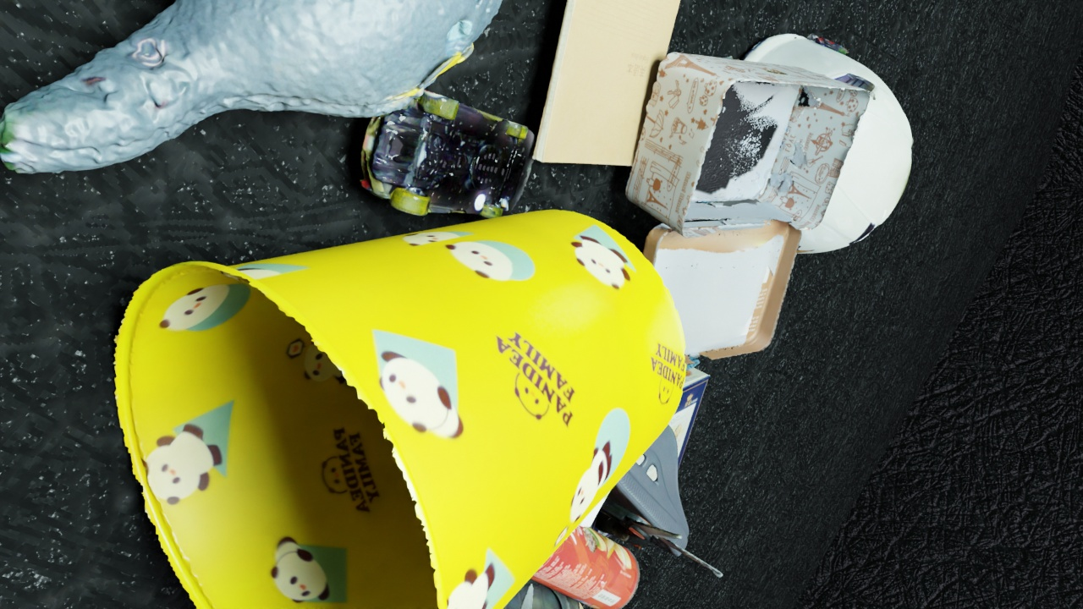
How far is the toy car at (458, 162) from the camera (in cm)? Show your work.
Endpoints: (360, 155), (532, 155)
True size ≈ 10.9 cm
Apparent size = 532 - 360 = 172 px
Focal length ≈ 780 px
Distance from the camera = focal length × true size / apparent size = 780 × 10.9 / 172 = 49.4 cm
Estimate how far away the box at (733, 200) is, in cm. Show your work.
Endpoints: (776, 64), (688, 354)
True size ≈ 26.2 cm
Apparent size = √((776 - 688)² + (354 - 64)²) = 303 px
Distance from the camera = focal length × true size / apparent size = 780 × 26.2 / 303 = 67.4 cm
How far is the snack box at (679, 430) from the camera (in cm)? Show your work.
Endpoints: (694, 368), (587, 526)
True size ≈ 21.8 cm
Apparent size = √((694 - 587)² + (526 - 368)²) = 191 px
Distance from the camera = focal length × true size / apparent size = 780 × 21.8 / 191 = 89.0 cm
